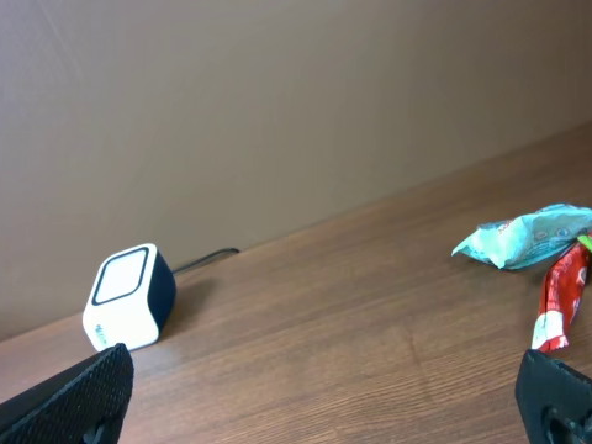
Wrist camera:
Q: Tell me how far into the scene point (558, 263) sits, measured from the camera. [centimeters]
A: 32.9 cm
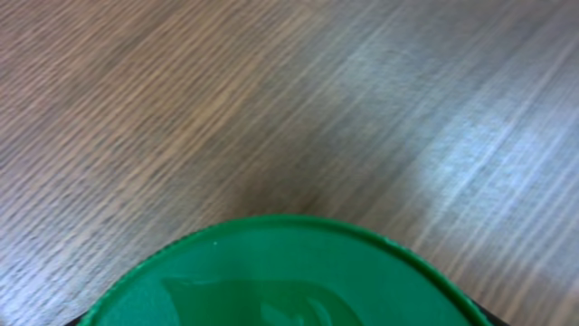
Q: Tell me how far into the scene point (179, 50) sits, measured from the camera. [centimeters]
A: 13.9 cm
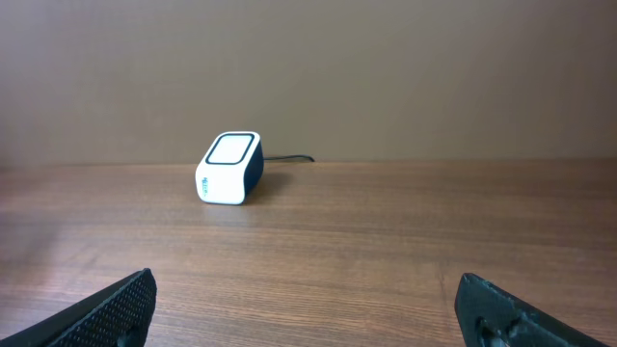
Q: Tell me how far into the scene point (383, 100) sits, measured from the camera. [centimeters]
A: 57.4 cm
